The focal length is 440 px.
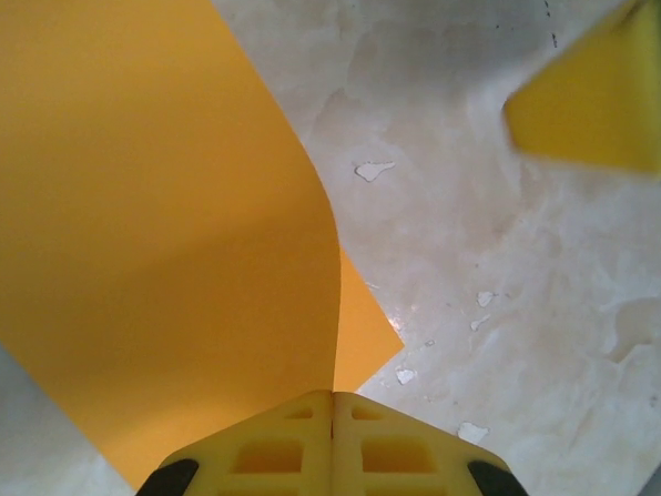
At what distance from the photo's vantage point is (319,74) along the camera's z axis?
0.502ft

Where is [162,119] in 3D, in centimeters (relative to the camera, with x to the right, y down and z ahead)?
(-5.1, -3.9, 13.1)

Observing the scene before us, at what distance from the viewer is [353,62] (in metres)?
0.16

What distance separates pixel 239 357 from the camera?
140 millimetres

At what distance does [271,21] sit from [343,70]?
0.03 meters

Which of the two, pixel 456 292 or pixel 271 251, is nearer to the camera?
pixel 271 251

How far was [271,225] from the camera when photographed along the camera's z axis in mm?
145

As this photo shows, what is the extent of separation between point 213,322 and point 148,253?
0.03 metres

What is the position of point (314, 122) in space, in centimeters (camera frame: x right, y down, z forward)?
(-0.6, -4.3, 15.2)

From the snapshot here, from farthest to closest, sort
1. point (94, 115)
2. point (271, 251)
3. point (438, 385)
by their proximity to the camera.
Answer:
1. point (438, 385)
2. point (271, 251)
3. point (94, 115)

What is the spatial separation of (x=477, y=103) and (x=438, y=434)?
147mm

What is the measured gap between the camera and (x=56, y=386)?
121 mm

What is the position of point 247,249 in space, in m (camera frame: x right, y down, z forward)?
(-0.027, 0.000, 0.142)

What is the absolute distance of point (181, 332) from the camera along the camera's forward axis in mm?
133

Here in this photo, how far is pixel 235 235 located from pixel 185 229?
1.5cm

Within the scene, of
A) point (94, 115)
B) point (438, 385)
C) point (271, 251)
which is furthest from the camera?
point (438, 385)

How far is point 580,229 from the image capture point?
20.3 cm

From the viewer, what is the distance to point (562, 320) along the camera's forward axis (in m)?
0.20

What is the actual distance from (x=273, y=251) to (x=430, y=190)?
0.07 metres

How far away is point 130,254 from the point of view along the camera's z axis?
0.419 ft

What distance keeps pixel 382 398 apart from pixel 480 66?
5.49 inches

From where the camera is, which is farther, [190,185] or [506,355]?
[506,355]
